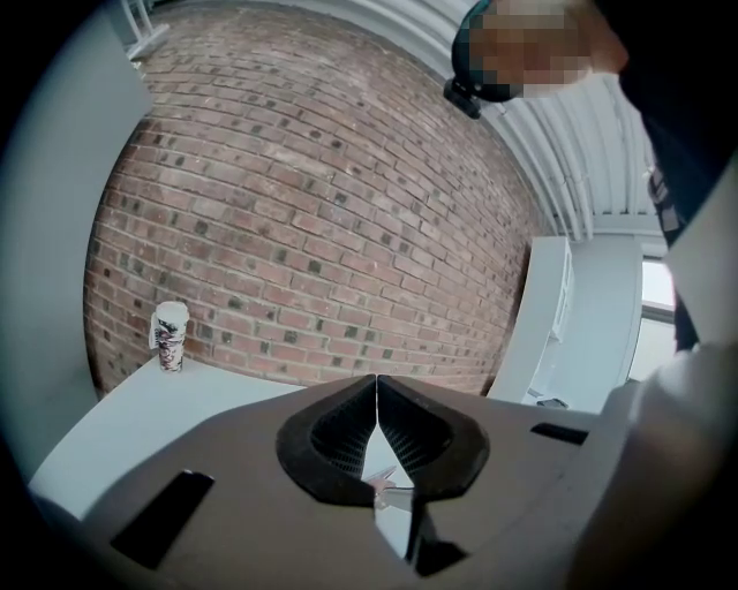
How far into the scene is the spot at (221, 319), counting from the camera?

41.0 cm

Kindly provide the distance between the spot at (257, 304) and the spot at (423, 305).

59.6 cm

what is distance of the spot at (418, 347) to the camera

71.9 cm

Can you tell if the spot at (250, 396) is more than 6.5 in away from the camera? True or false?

true

